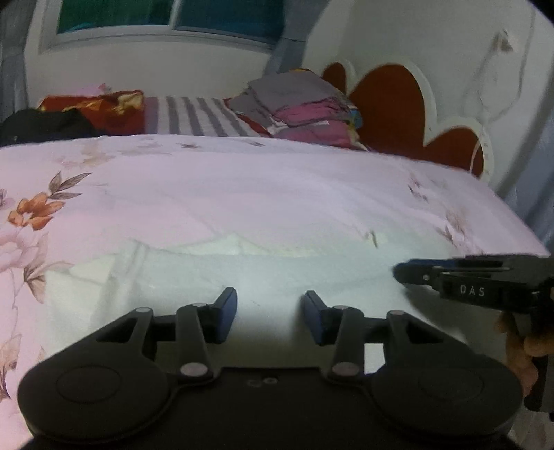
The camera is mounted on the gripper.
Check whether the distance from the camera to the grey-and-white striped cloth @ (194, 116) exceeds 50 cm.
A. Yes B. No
A
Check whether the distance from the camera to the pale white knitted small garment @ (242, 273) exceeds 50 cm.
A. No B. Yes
A
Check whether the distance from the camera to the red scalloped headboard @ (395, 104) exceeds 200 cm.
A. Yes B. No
B
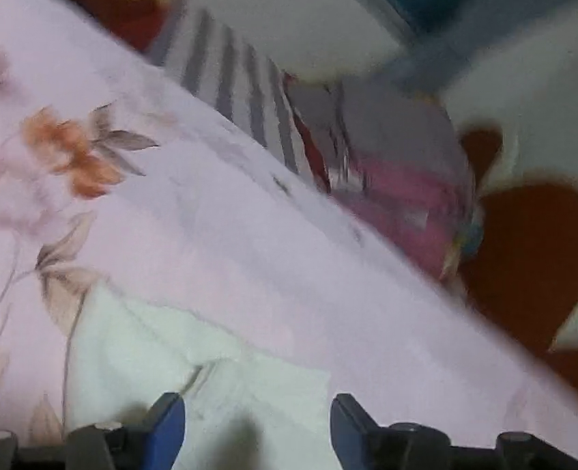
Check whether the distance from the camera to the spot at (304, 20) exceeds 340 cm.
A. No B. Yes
A
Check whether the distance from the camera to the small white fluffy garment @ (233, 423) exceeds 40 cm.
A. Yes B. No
B
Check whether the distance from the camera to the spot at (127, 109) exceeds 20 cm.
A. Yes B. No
A
